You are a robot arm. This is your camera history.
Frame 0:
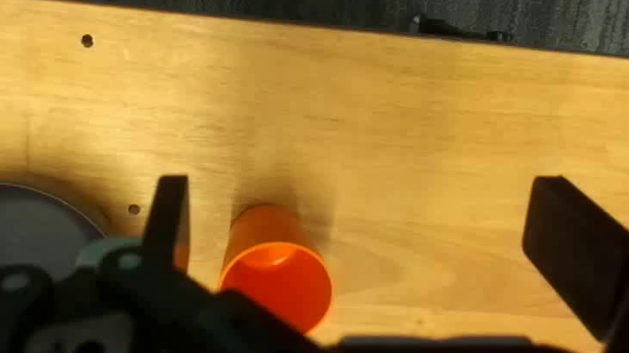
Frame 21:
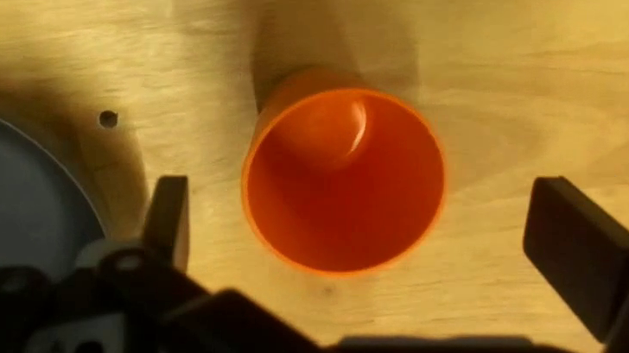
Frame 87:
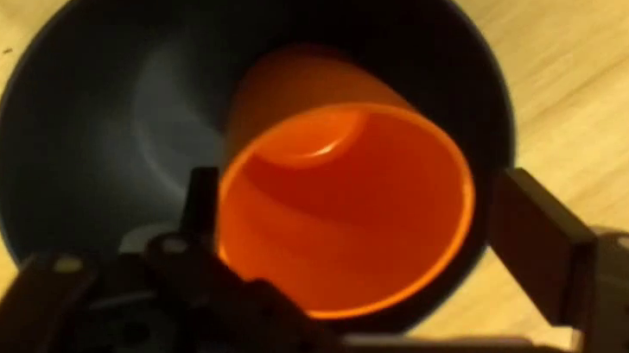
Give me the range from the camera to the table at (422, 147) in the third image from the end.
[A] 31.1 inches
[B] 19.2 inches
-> [B]
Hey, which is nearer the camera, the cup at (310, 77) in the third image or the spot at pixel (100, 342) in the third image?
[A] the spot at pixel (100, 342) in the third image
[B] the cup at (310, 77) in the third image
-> [A]
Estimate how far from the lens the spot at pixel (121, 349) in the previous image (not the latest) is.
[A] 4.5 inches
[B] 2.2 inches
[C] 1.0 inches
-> [A]
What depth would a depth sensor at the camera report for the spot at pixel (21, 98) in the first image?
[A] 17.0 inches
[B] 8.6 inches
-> [A]
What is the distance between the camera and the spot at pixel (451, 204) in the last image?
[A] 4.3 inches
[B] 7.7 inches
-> [B]
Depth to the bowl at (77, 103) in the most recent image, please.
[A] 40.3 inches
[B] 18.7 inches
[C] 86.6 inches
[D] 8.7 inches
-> [D]
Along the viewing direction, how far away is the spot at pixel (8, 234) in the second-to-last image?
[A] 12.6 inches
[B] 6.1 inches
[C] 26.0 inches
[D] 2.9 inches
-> [A]
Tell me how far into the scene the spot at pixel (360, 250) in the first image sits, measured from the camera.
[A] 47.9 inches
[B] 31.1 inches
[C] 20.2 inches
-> [C]
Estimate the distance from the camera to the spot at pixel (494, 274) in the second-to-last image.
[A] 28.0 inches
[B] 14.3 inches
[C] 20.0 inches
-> [B]
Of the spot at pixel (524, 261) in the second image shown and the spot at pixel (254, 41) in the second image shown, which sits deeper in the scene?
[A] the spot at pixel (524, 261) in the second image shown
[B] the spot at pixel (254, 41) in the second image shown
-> [A]
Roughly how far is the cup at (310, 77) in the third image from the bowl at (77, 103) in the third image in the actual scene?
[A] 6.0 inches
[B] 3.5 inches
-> [B]
